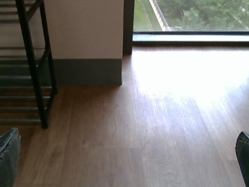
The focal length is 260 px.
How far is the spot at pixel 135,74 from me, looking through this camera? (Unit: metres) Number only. 1.103
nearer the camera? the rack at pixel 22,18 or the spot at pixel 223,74 rack at pixel 22,18
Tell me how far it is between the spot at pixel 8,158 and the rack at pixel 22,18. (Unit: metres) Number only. 0.567
